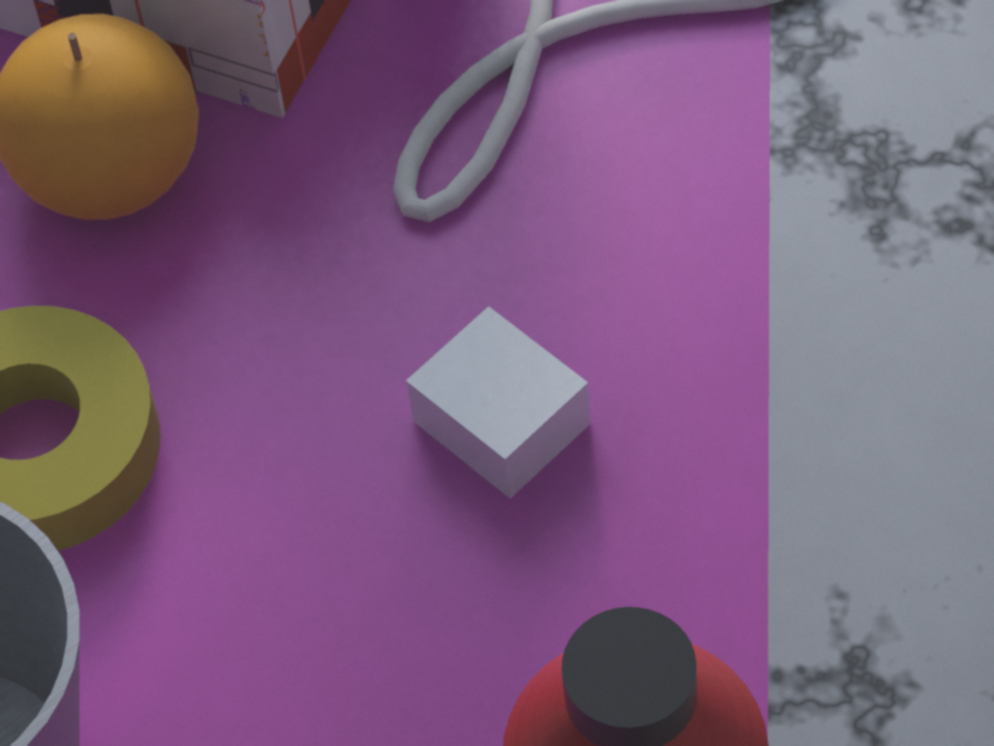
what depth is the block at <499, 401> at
88.9 cm
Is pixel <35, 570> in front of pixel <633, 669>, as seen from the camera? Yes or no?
no
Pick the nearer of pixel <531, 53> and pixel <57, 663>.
pixel <57, 663>
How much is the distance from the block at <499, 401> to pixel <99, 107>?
14.4 cm
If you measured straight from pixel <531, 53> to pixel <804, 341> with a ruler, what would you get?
12.9 cm
